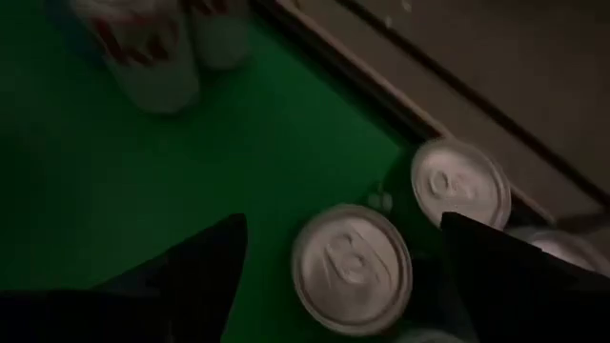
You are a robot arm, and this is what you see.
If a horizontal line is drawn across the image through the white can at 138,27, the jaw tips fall below it.
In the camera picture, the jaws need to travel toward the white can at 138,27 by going up.
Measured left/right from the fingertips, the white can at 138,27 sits 4.6 inches left.
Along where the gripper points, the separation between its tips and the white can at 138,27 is 4.5 inches.
